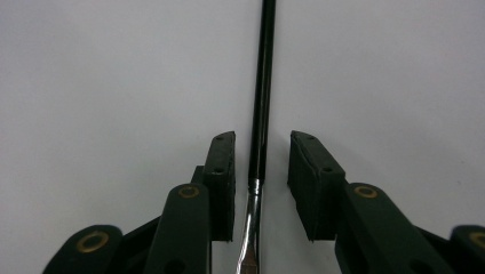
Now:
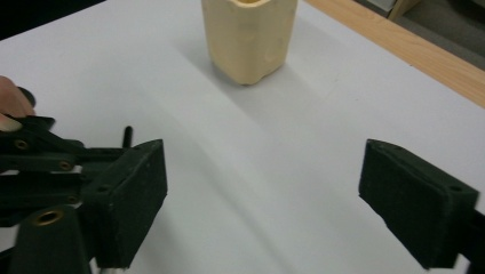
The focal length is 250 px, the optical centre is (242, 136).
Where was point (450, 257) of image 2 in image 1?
on the gripper
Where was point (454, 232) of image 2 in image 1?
on the gripper
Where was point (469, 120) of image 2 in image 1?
out of view
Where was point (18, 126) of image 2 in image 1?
moved
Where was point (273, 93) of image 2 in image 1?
out of view
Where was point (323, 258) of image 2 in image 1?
out of view
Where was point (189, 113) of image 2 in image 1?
out of view
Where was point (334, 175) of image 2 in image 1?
out of view
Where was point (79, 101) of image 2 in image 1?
out of view
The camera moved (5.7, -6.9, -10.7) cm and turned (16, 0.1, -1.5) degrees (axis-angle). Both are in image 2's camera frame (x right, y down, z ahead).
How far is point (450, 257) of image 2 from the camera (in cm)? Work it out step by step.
Same point in image 1: it moves with the camera, so can't triangulate
Depth ≈ 6.9 cm
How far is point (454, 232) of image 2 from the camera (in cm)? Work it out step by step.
Same point in image 1: it moves with the camera, so can't triangulate
Depth ≈ 6.7 cm
